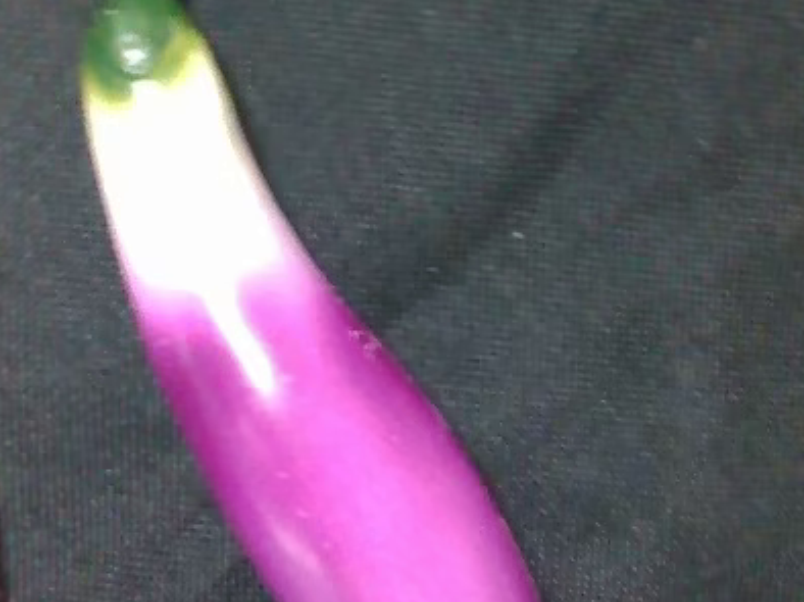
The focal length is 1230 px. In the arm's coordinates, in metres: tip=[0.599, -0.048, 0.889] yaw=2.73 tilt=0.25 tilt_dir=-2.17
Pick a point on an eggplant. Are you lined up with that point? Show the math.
Eggplant: pixel (305, 449)
Where the gripper would land: (426, 267)
Error right in the image ≈ -0.025 m
Error up in the image ≈ -0.027 m
Image right, in the arm's axes = (cos(yaw), sin(yaw)) = (cos(2.73), sin(2.73)) = (-0.916, 0.400)
Image up, in the arm's axes = (-sin(yaw), cos(yaw)) = (-0.400, -0.916)
Move = error right * image right + error up * image up = -0.025 * (-0.916, 0.400) + (-0.027) * (-0.400, -0.916) = (0.034, 0.015) m
Goal = tip + move = (0.599, -0.048) + (0.034, 0.015) = (0.633, -0.033) m
Distance to move = sqrt(0.034^2 + 0.015^2) = 0.037 m
Lined up (within 0.02 m)? 0.037 >= 0.02, so no
